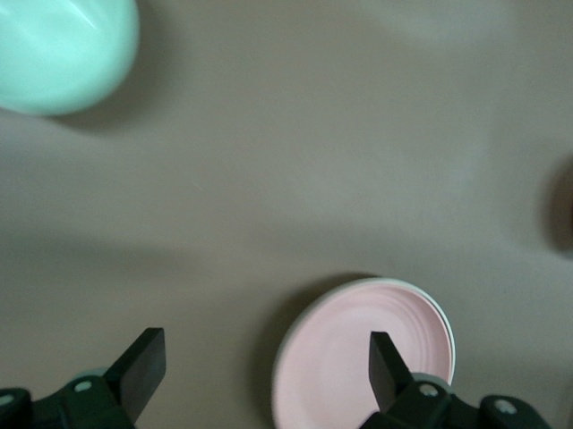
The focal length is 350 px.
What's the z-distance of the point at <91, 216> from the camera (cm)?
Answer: The camera sees the point at <91, 216> at a depth of 29.3 cm.
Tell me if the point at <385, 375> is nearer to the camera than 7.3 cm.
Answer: no
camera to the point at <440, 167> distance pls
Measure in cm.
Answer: Seen from the camera, the point at <440, 167> lies at a depth of 36.5 cm.
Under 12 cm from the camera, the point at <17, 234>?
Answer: no
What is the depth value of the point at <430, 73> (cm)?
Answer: The camera is separated from the point at <430, 73> by 35.0 cm.
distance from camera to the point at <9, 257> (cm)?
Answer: The z-distance from the camera to the point at <9, 257> is 28.3 cm.
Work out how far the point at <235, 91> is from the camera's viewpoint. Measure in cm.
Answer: The estimated depth of the point at <235, 91> from the camera is 30.8 cm.
